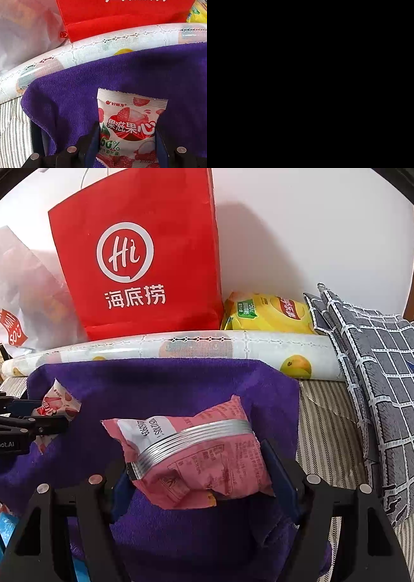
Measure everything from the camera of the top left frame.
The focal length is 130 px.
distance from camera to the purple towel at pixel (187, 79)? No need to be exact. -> 16 centimeters
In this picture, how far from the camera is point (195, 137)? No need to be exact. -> 12 centimeters
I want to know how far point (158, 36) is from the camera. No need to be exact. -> 16 centimeters
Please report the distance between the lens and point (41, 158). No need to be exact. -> 7 centimeters
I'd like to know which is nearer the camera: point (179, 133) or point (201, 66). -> Point (179, 133)
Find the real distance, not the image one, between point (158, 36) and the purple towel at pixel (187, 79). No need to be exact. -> 8 centimeters
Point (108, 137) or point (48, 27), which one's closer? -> Point (108, 137)
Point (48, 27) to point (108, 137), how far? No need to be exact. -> 20 centimeters
